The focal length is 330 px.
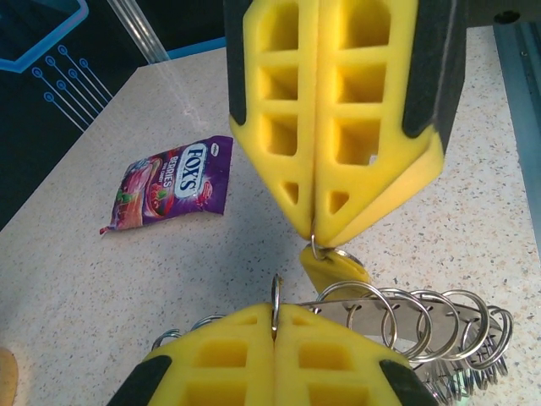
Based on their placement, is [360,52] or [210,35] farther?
[210,35]

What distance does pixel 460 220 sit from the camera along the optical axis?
0.900ft

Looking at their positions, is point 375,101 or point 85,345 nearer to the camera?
point 375,101

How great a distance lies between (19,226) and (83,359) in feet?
1.038

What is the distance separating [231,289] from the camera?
0.312 meters

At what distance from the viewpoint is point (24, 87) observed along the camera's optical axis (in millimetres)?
563

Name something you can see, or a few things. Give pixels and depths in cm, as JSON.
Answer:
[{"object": "purple candy bag", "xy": [169, 182], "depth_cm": 39.9}]

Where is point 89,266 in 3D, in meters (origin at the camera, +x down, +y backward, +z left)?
(0.078, -0.404, 0.224)

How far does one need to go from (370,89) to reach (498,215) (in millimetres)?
255

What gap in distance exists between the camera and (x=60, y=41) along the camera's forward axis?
2.025ft

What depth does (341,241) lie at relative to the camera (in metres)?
0.087

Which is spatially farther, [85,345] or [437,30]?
[85,345]

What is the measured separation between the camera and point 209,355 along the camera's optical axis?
0.234 feet

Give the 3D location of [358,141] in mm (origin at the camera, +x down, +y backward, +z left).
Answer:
(-15, -80, -21)

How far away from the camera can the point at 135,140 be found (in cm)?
56.0

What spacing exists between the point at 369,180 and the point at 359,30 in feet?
0.107

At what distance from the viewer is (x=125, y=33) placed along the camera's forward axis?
746mm

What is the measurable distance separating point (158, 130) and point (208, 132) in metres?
0.113
